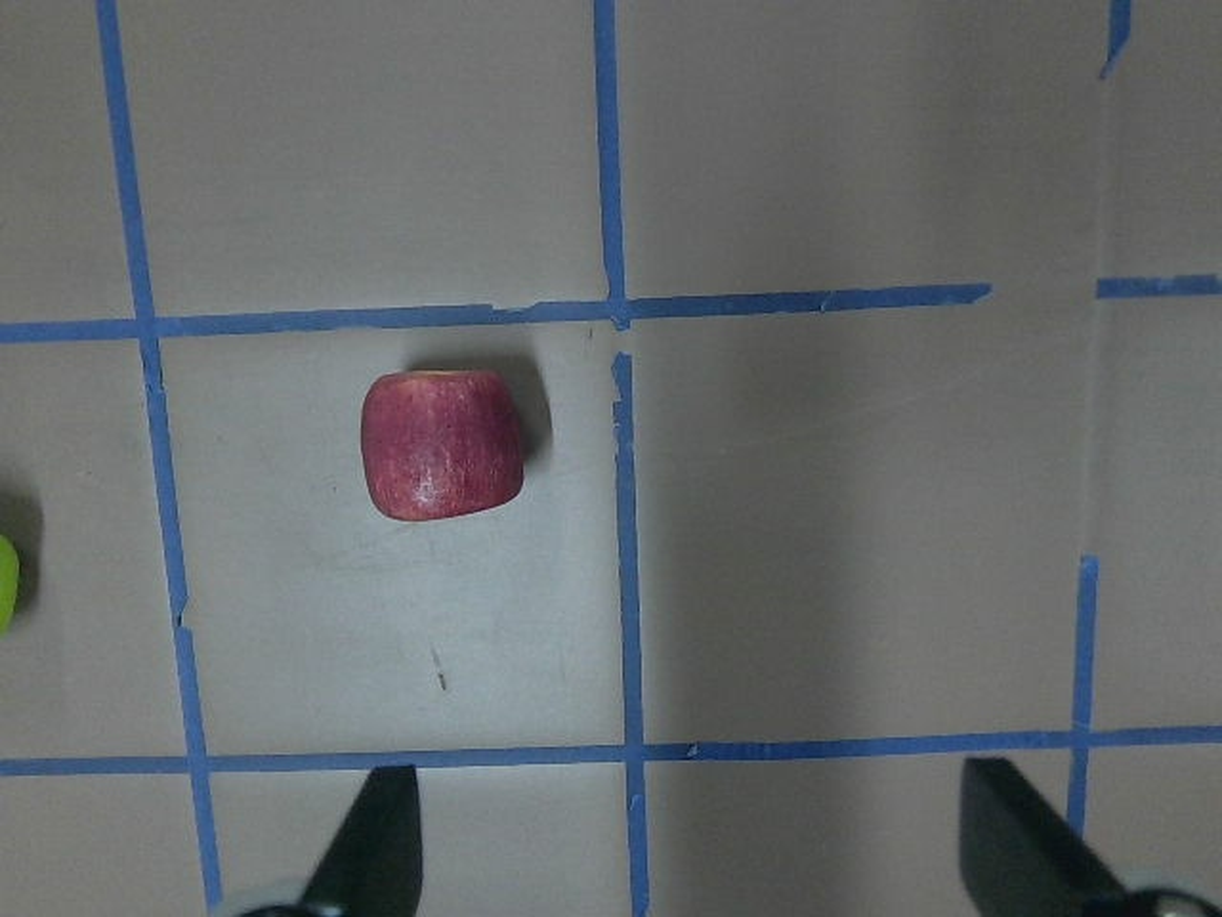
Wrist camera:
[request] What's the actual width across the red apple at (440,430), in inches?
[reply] Best guess: 2.7 inches.
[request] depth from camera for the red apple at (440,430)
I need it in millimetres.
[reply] 383 millimetres from the camera.
